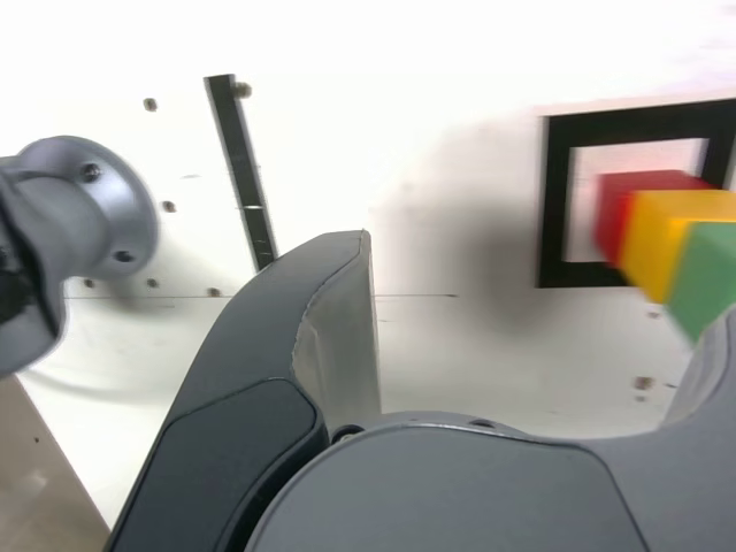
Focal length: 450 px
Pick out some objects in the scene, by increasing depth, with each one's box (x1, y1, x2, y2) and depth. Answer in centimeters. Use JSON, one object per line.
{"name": "green cube", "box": [668, 223, 736, 342], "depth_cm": 16.5}
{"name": "yellow cube", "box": [621, 190, 736, 304], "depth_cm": 18.9}
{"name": "red cube", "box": [595, 170, 712, 267], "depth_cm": 23.1}

